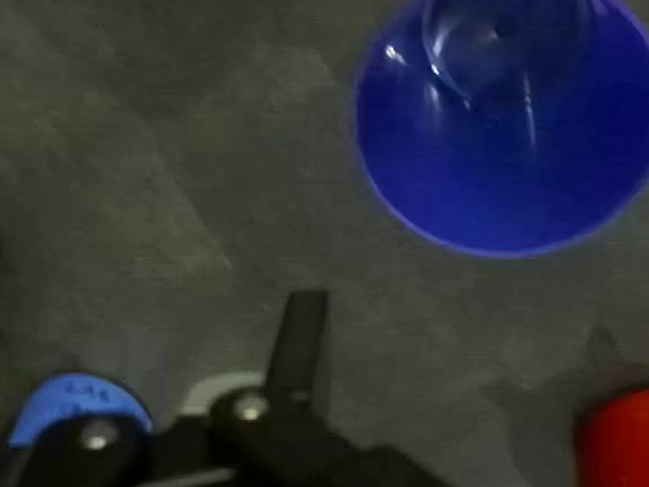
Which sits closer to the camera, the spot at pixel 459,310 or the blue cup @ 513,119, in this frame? The blue cup @ 513,119
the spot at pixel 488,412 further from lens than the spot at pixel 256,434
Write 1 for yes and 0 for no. 1
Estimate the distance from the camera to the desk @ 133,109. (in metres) Roughly 0.331 meters
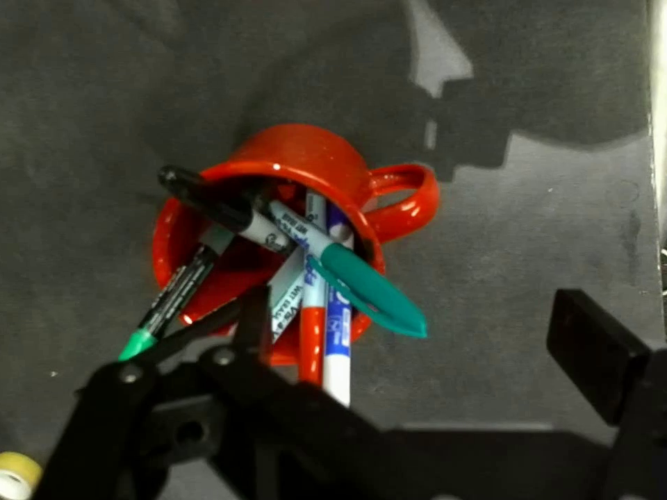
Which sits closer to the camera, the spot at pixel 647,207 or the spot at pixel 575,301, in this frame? The spot at pixel 575,301
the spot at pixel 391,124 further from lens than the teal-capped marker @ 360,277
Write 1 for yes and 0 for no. 1
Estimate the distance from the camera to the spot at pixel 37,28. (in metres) Roughly 0.245 meters
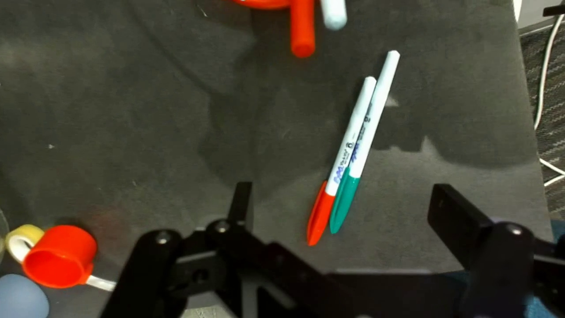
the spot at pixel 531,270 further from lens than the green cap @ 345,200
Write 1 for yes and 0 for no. 0
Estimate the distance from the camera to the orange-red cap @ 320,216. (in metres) Roughly 0.262 meters
